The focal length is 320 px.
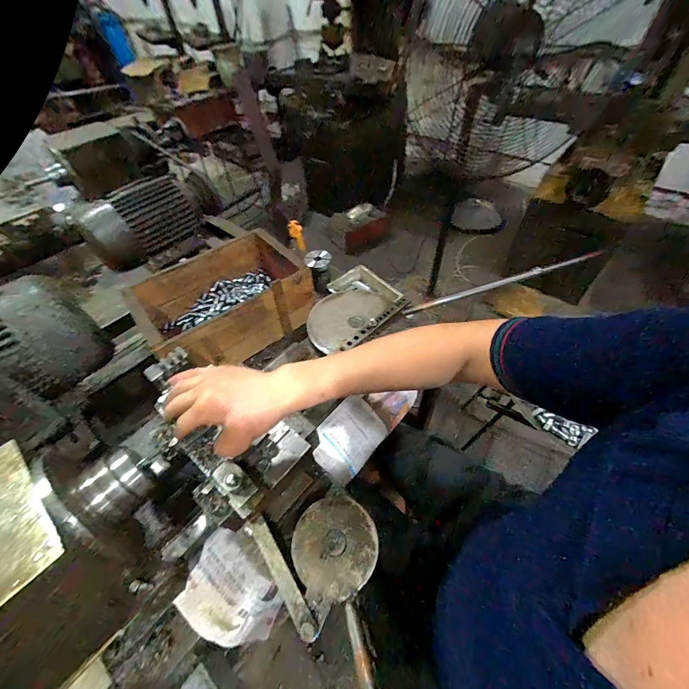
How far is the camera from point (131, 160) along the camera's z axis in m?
1.069

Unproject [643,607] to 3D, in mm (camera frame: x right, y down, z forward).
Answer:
(148, 130, 160)

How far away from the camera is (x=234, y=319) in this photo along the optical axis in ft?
2.180

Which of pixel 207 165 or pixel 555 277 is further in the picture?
pixel 207 165

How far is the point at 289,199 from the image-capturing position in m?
2.470

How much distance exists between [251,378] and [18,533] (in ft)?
0.782

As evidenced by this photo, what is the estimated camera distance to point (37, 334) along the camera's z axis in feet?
1.694

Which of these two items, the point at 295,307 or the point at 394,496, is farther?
the point at 295,307

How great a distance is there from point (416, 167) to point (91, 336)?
1.579 metres

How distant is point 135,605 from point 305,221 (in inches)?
96.48

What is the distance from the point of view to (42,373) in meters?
0.512

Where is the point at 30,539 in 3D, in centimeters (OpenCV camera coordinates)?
(-27.6, 17.1, 28.3)

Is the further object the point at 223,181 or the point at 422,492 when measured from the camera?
the point at 223,181

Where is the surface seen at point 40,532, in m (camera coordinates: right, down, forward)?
(-0.271, 0.167, 0.287)

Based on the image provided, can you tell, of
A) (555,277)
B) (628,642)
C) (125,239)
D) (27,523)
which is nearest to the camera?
(628,642)

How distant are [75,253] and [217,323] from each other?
716 mm

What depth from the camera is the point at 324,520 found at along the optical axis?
1.284 feet

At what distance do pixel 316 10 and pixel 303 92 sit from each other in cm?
41.4

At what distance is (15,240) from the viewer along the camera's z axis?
3.035 ft

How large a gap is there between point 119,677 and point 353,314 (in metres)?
0.645

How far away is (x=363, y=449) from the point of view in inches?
24.37

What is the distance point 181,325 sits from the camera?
2.621ft

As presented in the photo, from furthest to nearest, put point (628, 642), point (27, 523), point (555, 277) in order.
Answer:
point (555, 277)
point (27, 523)
point (628, 642)
